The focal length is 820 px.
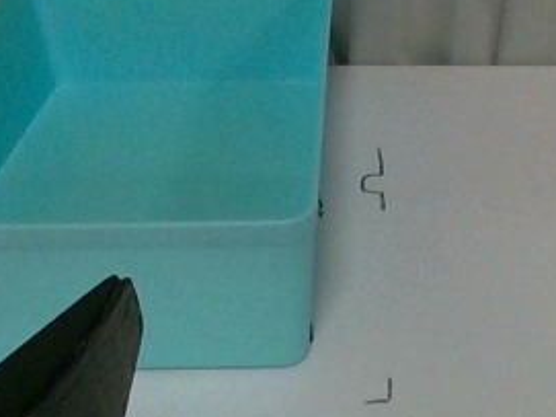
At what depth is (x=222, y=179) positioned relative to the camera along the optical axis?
21.42 inches

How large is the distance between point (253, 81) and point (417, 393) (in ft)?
1.056

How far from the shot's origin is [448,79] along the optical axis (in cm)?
66.3

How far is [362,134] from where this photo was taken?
0.609m

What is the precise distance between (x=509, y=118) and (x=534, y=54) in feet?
0.200

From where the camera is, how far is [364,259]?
19.24 inches

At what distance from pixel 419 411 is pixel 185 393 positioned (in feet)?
0.376

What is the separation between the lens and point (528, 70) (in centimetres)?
64.4

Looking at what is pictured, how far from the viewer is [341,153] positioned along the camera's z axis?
1.937ft

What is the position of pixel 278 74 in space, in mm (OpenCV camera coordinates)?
(1, -106, 647)

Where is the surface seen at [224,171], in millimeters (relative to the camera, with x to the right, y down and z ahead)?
(-34, -26, 553)

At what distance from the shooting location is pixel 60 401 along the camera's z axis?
0.086 meters

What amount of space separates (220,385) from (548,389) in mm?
163

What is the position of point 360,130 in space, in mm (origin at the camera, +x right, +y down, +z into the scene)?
(63, -59, 615)

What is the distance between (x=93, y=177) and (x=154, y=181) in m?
0.044

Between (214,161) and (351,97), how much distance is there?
152 millimetres

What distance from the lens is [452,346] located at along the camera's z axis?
1.417 ft

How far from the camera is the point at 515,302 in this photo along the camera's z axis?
1.480 ft
